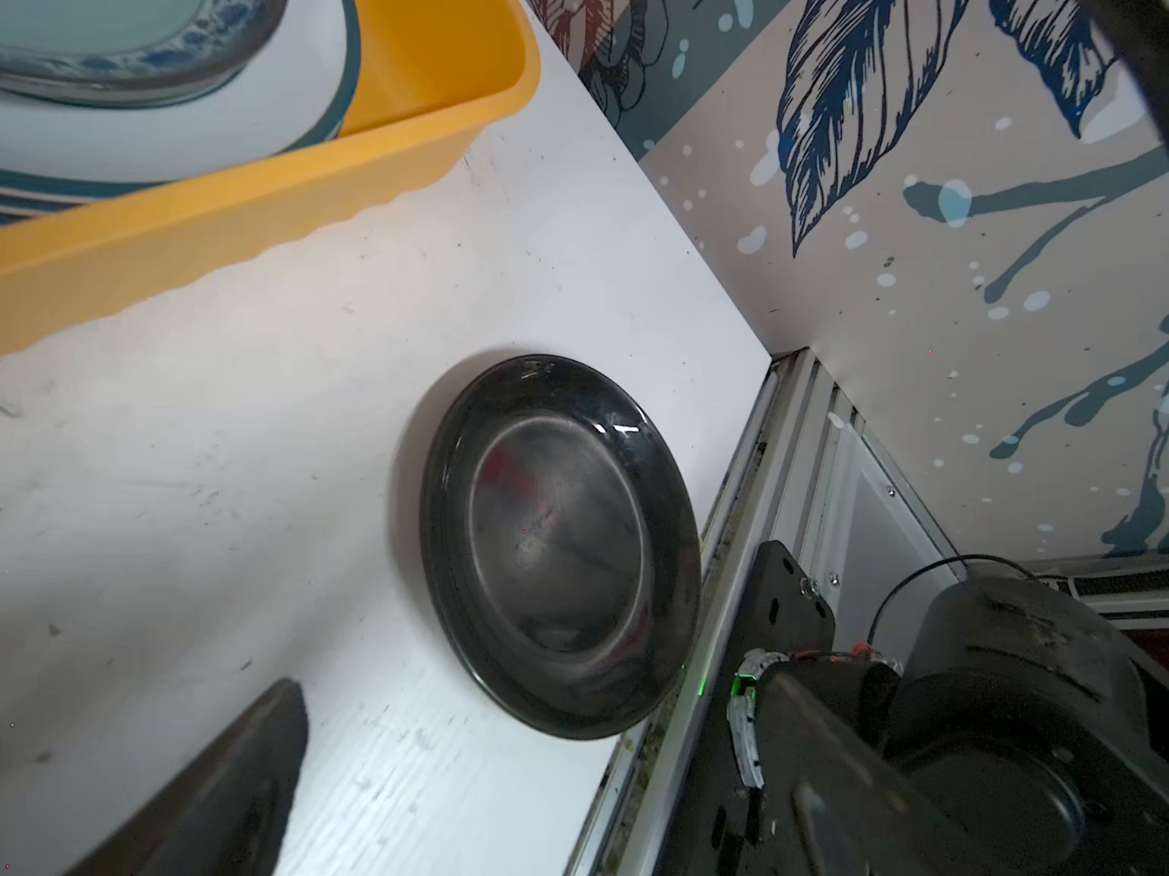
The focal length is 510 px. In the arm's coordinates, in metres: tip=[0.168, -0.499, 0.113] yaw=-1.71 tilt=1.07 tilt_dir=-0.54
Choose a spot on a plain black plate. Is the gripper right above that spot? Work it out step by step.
Plain black plate: pixel (560, 534)
Going straight down, the gripper lands at: (356, 696)
Error right in the image ≈ 0.080 m
Error up in the image ≈ 0.059 m
Image right, in the arm's axes = (cos(yaw), sin(yaw)) = (cos(-1.71), sin(-1.71)) = (-0.139, -0.990)
Image up, in the arm's axes = (-sin(yaw), cos(yaw)) = (0.990, -0.139)
Move = error right * image right + error up * image up = 0.080 * (-0.139, -0.990) + 0.059 * (0.990, -0.139) = (0.047, -0.087) m
Goal = tip + move = (0.168, -0.499) + (0.047, -0.087) = (0.215, -0.586) m
Length of the move = sqrt(0.047^2 + (-0.087)^2) = 0.099 m
Lined up (within 0.02 m)? 0.099 >= 0.02, so no
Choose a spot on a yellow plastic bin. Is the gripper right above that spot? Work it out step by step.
Yellow plastic bin: pixel (429, 53)
Going straight down, the gripper lands at: (356, 696)
Error right in the image ≈ -0.016 m (measured parallel to the ground, though from here the point appears right of the landing spot)
Error up in the image ≈ 0.259 m
Image right, in the arm's axes = (cos(yaw), sin(yaw)) = (cos(-1.71), sin(-1.71)) = (-0.139, -0.990)
Image up, in the arm's axes = (-sin(yaw), cos(yaw)) = (0.990, -0.139)
Move = error right * image right + error up * image up = -0.016 * (-0.139, -0.990) + 0.259 * (0.990, -0.139) = (0.259, -0.020) m
Goal = tip + move = (0.168, -0.499) + (0.259, -0.020) = (0.427, -0.519) m
Length of the move = sqrt(0.259^2 + (-0.020)^2) = 0.260 m
Lined up (within 0.02 m)? 0.260 >= 0.02, so no
